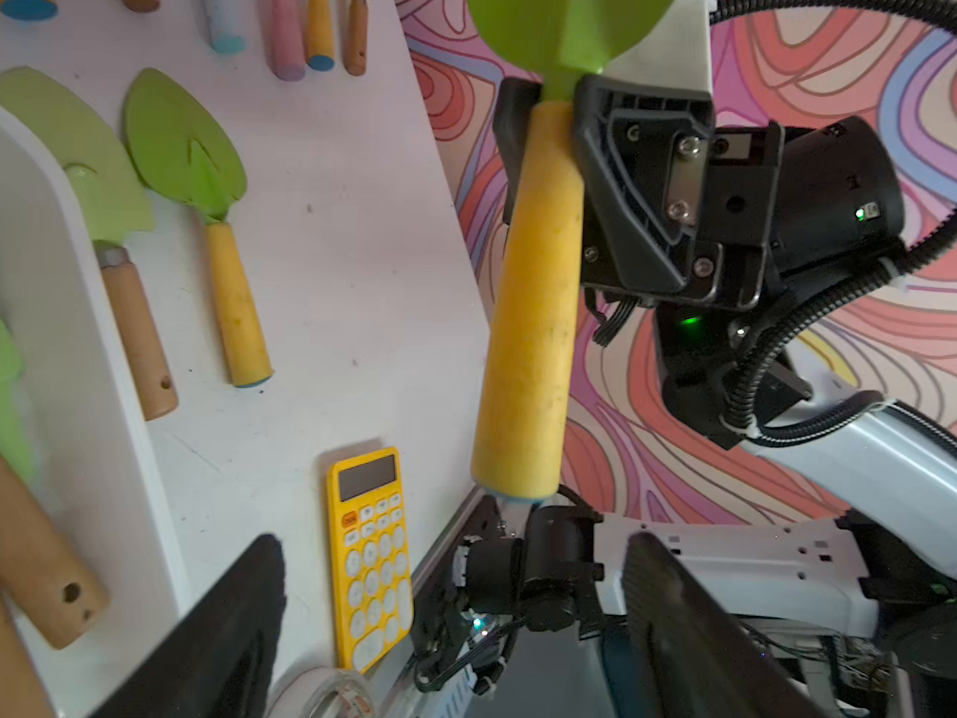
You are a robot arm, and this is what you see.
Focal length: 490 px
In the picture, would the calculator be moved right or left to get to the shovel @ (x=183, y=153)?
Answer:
left
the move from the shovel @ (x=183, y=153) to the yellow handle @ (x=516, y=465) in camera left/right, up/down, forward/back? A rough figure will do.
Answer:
right by 19 centimetres, down by 12 centimetres, back by 19 centimetres
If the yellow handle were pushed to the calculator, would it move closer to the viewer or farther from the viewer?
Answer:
farther
